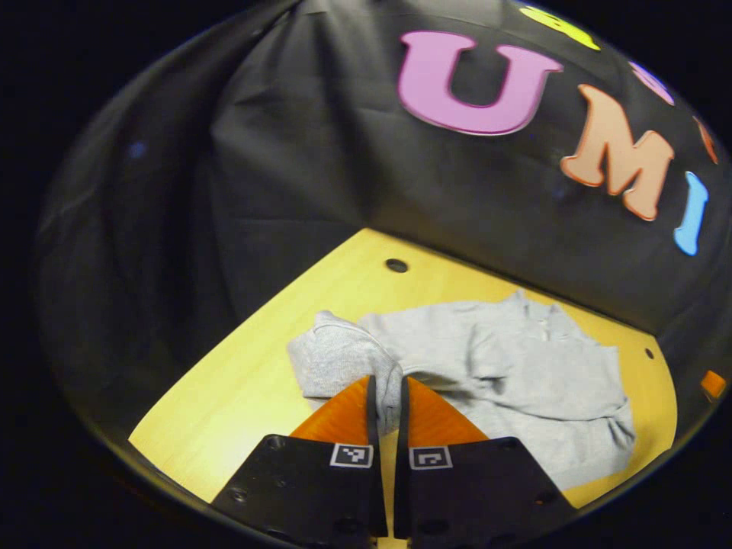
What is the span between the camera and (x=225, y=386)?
0.748ft

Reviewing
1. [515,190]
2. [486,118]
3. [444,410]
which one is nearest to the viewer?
[444,410]

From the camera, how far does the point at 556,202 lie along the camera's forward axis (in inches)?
14.72

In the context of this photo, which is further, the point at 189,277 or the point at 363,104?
the point at 189,277

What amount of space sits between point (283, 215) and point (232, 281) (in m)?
0.290

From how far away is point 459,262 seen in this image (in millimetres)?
552

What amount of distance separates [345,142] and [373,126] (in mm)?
78

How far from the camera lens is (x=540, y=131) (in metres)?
0.303

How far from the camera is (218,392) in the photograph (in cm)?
21.9

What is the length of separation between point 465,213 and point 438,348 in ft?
1.106

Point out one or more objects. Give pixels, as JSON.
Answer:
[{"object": "bunched sleeve", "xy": [336, 359]}]

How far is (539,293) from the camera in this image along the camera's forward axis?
0.493 m

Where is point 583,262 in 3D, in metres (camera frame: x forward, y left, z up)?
(0.403, -0.505, 0.036)

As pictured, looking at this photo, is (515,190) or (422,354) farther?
(515,190)

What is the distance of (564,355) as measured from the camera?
0.320 m

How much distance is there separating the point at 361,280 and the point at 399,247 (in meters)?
0.176

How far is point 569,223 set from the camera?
38.1cm

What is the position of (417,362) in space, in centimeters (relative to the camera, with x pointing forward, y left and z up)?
(29.9, -6.6, -13.3)
